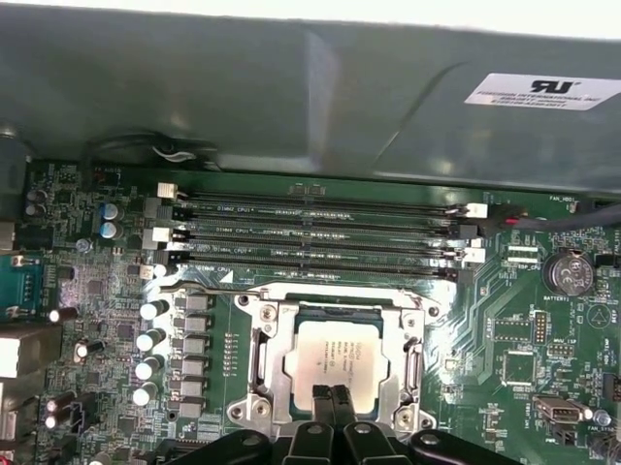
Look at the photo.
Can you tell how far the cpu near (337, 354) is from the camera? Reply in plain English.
The camera's distance to the cpu near (337, 354) comes out to 181 mm.
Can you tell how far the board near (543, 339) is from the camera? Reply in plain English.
The camera's distance to the board near (543, 339) comes out to 191 mm.
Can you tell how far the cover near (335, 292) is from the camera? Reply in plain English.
The camera's distance to the cover near (335, 292) comes out to 189 mm.
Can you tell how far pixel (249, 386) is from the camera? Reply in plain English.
The camera's distance to pixel (249, 386) comes out to 183 mm.
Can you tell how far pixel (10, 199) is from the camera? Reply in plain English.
The camera's distance to pixel (10, 199) comes out to 177 mm.
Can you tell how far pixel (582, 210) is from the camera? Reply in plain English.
The camera's distance to pixel (582, 210) comes out to 192 mm.
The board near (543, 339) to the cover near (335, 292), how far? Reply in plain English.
Going straight from the board near (543, 339) to the cover near (335, 292) covers 108 mm.
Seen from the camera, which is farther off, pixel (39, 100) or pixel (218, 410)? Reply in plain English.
Comparing pixel (39, 100) with pixel (218, 410), the object at greater depth is pixel (218, 410).
